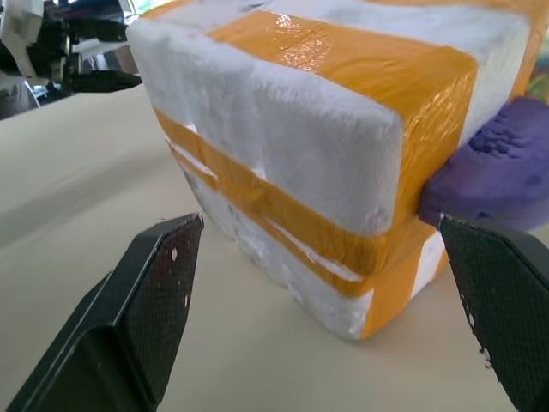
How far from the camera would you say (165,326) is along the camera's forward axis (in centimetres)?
7.4

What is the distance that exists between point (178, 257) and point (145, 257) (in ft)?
0.043

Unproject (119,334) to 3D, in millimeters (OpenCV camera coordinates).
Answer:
(-26, 22, 58)

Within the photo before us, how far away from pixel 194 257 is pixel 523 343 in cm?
7.9

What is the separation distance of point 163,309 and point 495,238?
0.076 metres

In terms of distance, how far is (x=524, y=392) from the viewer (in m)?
0.065

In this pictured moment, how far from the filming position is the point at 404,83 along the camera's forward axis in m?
0.108

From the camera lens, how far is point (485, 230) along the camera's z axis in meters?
0.081

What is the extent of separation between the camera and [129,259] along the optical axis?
0.071 metres

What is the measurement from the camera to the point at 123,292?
0.063m

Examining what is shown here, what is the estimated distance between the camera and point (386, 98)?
0.342ft

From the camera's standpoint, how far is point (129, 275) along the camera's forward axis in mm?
66

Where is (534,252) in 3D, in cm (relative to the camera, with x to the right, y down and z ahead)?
(5.5, 1.0, 7.0)

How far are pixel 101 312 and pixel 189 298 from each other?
1.25 inches

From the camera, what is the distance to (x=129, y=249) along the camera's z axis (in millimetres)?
74

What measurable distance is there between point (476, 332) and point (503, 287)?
0.018 m

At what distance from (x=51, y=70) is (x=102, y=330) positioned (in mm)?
439

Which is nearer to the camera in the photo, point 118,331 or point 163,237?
point 118,331

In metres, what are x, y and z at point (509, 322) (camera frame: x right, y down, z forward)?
(0.050, 0.024, 0.070)
